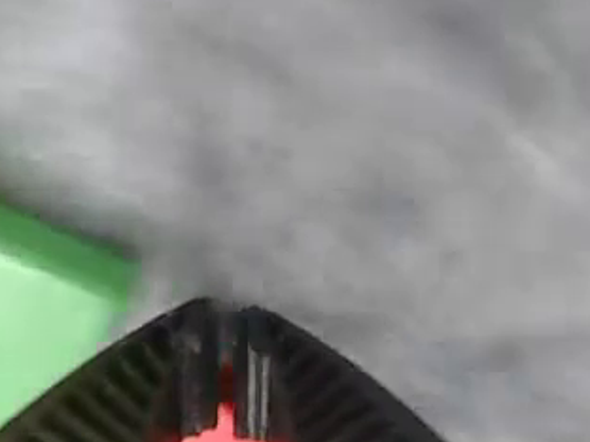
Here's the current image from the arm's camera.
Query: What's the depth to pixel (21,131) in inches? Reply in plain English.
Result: Pixel (21,131) sits 4.1 inches from the camera.
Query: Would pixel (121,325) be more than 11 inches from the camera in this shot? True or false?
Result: false
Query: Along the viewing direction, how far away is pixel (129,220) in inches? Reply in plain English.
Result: The camera sees pixel (129,220) at a depth of 4.4 inches.
